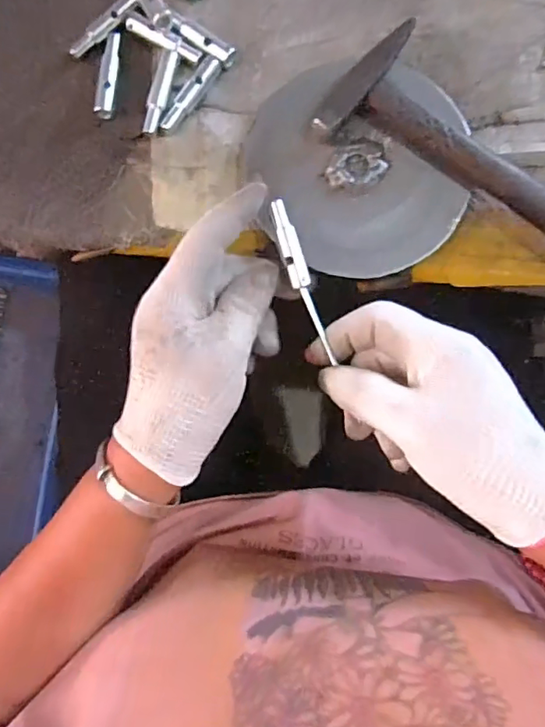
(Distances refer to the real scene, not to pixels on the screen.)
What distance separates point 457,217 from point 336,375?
0.115 metres

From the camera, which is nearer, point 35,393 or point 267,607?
point 267,607

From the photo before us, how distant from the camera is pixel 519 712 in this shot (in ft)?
0.740

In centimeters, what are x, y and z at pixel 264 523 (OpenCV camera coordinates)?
(-0.6, 10.7, 36.5)

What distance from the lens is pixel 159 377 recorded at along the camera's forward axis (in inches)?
10.51

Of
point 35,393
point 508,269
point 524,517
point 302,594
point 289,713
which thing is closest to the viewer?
point 289,713

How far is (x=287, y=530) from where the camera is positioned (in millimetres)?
361

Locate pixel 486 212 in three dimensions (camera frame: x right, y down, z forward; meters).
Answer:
(0.119, -0.086, 0.316)

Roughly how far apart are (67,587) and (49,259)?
1.379 ft

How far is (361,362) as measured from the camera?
0.311 metres

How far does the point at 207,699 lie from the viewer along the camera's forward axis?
22.8 centimetres

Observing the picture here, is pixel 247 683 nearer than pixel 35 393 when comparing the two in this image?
Yes

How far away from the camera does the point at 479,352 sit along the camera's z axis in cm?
27.8

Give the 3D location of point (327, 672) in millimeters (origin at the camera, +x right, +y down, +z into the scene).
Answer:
(23, 132, 237)

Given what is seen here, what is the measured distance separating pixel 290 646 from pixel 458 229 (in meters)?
0.237

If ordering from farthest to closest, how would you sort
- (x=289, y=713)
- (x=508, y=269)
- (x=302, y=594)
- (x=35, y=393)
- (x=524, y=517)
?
(x=35, y=393), (x=508, y=269), (x=302, y=594), (x=524, y=517), (x=289, y=713)

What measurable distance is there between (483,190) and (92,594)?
31.5 centimetres

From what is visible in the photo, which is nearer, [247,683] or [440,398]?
[247,683]

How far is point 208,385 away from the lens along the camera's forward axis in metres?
0.267

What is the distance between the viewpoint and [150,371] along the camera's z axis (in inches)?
10.64

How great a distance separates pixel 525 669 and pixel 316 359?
168mm

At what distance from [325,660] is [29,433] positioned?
1.702ft

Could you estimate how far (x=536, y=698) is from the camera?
0.230 metres
